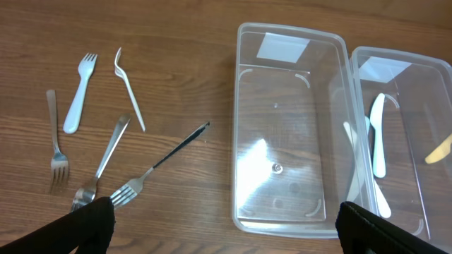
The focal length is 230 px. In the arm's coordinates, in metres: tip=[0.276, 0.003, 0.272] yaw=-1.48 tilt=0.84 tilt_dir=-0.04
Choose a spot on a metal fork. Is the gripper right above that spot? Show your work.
Metal fork: at (131, 189)
Spot straight below the gripper: (200, 214)
Offset right in the image ≈ -0.107 m
Offset up in the image ≈ 0.035 m
Image right, in the arm's axes = (cos(yaw), sin(yaw)) = (cos(-1.48), sin(-1.48)) = (0.091, -0.996)
Image up, in the arm's axes = (-sin(yaw), cos(yaw)) = (0.996, 0.091)
Move = offset right · image right + offset up · image up = -0.107 · (0.091, -0.996) + 0.035 · (0.996, 0.091) = (0.025, 0.110) m
New position = tip + move = (0.276, 0.003) + (0.025, 0.110) = (0.301, 0.113) m
Length of the move = √(0.025² + 0.110²) = 0.113 m
Lined up (within 0.02 m)? 0.113 ≥ 0.02, so no
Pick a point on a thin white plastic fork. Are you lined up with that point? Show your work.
Thin white plastic fork: at (120, 73)
Spot straight below the gripper: (200, 214)
Offset right in the image ≈ -0.157 m
Offset up in the image ≈ 0.240 m
Image right, in the arm's axes = (cos(yaw), sin(yaw)) = (cos(-1.48), sin(-1.48)) = (0.091, -0.996)
Image up, in the arm's axes = (-sin(yaw), cos(yaw)) = (0.996, 0.091)
Move = offset right · image right + offset up · image up = -0.157 · (0.091, -0.996) + 0.240 · (0.996, 0.091) = (0.225, 0.178) m
New position = tip + move = (0.276, 0.003) + (0.225, 0.178) = (0.501, 0.181) m
Length of the move = √(0.225² + 0.178²) = 0.287 m
Lined up (within 0.02 m)? 0.287 ≥ 0.02, so no
